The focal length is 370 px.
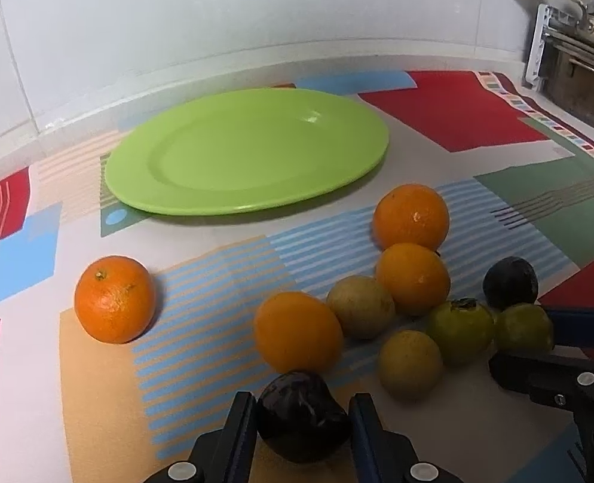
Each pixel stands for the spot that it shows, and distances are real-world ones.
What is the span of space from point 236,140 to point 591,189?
31.6 centimetres

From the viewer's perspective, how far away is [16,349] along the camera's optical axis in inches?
5.90

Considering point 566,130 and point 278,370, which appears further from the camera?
point 566,130

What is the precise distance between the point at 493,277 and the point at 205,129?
0.841 ft

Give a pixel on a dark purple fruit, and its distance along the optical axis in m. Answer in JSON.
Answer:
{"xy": [301, 422], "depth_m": 0.095}

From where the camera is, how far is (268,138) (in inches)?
11.32

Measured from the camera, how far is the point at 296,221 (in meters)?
0.212

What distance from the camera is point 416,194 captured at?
0.565ft

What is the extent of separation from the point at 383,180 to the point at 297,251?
9.2 centimetres

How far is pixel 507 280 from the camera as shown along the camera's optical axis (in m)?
0.147

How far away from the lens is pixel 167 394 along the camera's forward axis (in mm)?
132

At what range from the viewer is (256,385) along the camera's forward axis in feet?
0.441

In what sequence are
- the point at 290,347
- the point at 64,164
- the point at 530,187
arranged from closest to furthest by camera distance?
the point at 290,347 < the point at 530,187 < the point at 64,164

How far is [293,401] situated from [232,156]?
0.207 metres

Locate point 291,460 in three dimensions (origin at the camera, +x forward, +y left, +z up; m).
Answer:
(0.101, 0.002, -0.068)

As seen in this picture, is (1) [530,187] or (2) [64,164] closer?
(1) [530,187]

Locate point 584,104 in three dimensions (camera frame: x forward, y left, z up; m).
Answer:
(0.398, -0.419, 0.232)

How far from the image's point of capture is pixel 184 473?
6.8cm
